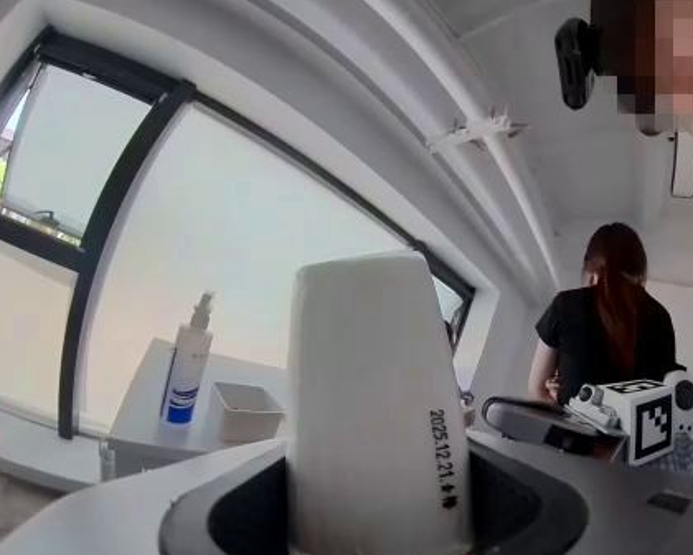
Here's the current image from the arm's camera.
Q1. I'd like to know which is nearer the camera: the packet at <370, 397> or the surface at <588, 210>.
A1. The packet at <370, 397> is closer to the camera.

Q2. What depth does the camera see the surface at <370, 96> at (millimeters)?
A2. About 996 mm from the camera.

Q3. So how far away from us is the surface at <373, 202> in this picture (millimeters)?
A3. Somewhere near 1451 mm.

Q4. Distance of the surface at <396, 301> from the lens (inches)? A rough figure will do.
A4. That's 4 in.

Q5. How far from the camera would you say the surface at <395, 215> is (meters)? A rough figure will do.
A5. Roughly 1.49 m from the viewpoint.

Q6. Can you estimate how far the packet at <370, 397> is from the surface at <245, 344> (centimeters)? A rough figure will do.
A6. My estimate is 126 cm.

